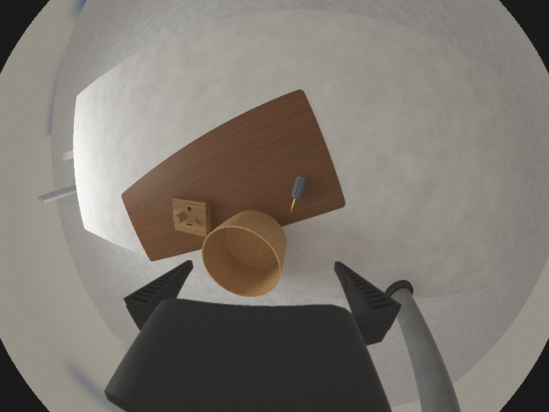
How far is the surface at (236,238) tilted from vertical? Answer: 90°
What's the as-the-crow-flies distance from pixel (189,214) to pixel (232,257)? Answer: 0.158m
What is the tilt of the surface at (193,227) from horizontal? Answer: 2°
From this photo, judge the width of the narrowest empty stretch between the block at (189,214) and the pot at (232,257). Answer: 0.040m
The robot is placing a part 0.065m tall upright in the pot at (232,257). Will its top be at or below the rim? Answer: yes
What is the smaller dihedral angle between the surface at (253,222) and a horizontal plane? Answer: 88°
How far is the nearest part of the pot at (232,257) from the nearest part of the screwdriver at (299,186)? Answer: 0.042m
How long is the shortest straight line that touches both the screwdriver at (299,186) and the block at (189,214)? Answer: 0.201m
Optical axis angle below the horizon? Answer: 71°
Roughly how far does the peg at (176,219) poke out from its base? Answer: 0.032m
